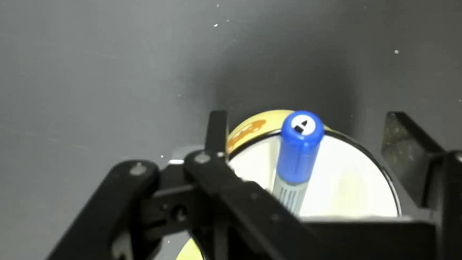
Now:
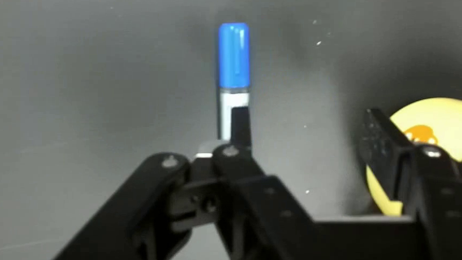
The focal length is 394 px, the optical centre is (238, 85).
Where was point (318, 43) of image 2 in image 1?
[214, 25]
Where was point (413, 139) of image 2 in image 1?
[248, 127]
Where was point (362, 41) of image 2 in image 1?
[254, 38]
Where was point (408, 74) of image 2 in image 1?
[287, 84]
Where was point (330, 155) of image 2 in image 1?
[192, 131]
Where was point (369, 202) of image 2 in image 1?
hidden
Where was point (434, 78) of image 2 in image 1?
[309, 97]
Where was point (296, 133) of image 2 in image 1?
[168, 99]
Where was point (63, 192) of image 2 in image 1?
out of view
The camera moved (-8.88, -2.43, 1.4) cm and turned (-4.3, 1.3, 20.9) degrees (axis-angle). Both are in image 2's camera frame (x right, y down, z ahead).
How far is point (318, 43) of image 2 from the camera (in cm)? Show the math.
In image 1: (214, 25)
Lens distortion: small
With the camera's turn undone = (214, 25) rotated by (4.3, -1.3, -20.9) degrees = (179, 9)
Disparity in x = 179 - 318 = -139 px
Pixels from centre = 179 - 238 = -59 px
Depth = (focal length * move right - pixels from centre * move ahead) / disparity = (394 * (-8.88) - (-59) * 1.4) / (-139) = (-3498.72 - (-82.6)) / (-139) = -3416.12 / (-139) = 24.6 cm
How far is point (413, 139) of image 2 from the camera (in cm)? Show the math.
In image 1: (248, 127)
Lens distortion: small
With the camera's turn undone = (248, 127) rotated by (4.3, -1.3, -20.9) degrees = (248, 93)
Disparity in x = 248 - 413 = -165 px
Pixels from centre = 248 - 238 = 10 px
Depth = (focal length * move right - pixels from centre * move ahead) / disparity = (394 * (-8.88) - 10 * 1.4) / (-165) = (-3498.72 - 14) / (-165) = -3512.72 / (-165) = 21.3 cm
